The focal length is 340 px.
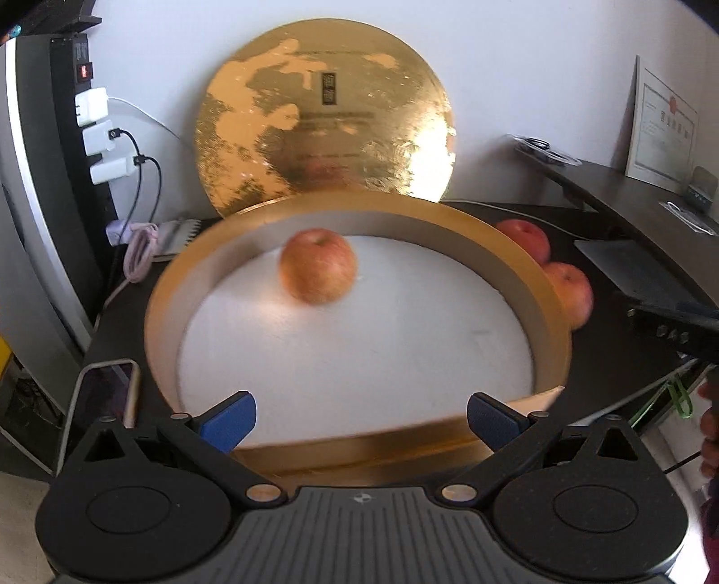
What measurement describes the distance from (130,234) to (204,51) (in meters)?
0.297

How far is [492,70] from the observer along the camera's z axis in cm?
43.2

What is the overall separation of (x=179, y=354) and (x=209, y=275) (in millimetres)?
102

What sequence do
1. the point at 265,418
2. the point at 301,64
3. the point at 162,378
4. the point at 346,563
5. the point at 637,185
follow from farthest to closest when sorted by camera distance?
the point at 637,185 → the point at 301,64 → the point at 265,418 → the point at 162,378 → the point at 346,563

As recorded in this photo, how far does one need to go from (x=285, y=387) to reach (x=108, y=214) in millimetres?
396

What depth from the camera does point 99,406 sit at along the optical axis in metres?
0.233

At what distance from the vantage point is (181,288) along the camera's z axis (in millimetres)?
295

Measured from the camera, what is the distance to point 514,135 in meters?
0.526

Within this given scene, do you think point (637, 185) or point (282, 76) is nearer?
point (282, 76)

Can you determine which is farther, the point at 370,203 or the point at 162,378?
the point at 370,203

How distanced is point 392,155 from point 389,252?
0.139 metres

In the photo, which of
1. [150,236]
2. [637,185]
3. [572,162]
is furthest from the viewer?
[637,185]

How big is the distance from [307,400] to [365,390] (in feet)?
0.158

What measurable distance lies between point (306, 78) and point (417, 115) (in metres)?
0.160

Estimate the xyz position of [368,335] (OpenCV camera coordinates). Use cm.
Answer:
(0.4, 1.9, 31.5)

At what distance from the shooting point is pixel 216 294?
34.5 cm

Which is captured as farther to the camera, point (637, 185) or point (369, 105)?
point (637, 185)

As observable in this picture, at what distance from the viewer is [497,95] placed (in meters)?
0.468

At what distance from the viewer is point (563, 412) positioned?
27.2 cm

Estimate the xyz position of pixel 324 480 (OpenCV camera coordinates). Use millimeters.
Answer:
(-25, 105, 193)

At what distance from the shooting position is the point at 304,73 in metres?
0.346

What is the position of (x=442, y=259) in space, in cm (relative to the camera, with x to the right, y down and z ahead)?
(9.9, -7.0, 40.9)

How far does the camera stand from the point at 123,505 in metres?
0.045
